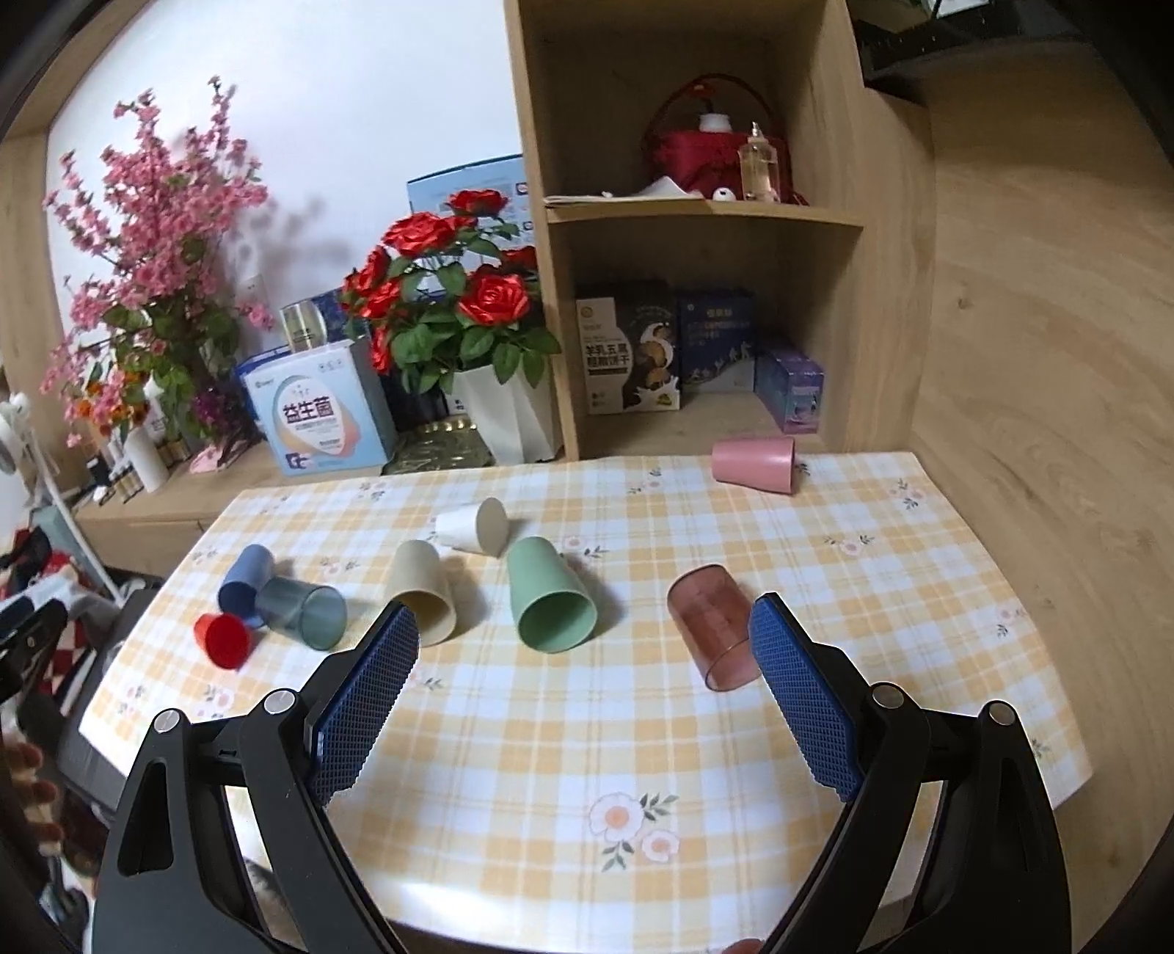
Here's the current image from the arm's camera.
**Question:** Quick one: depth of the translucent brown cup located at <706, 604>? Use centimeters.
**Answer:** 34.5 centimeters.

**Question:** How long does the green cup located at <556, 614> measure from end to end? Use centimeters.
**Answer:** 11.6 centimeters.

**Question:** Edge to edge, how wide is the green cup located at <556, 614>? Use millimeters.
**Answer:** 62 millimeters.

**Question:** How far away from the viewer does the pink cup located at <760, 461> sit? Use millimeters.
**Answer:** 528 millimeters.

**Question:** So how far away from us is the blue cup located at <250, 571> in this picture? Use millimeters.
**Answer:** 437 millimeters.

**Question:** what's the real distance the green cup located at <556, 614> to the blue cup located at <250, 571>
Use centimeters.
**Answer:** 37.6 centimeters.

